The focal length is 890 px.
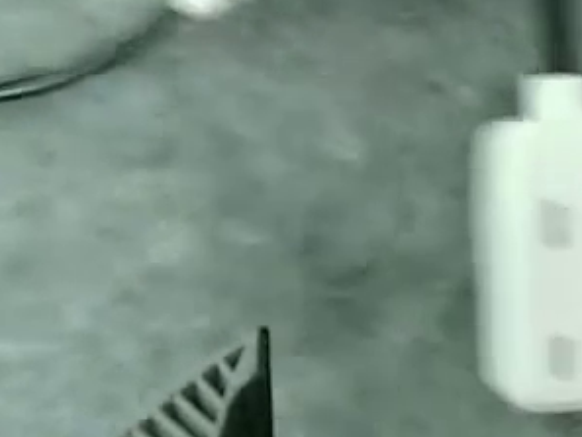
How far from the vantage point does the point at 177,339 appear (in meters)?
0.145

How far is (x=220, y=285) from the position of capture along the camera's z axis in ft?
0.471

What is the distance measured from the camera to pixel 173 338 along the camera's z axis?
14.5 cm

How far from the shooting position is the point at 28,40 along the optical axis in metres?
0.133

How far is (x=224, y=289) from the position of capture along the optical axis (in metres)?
0.144
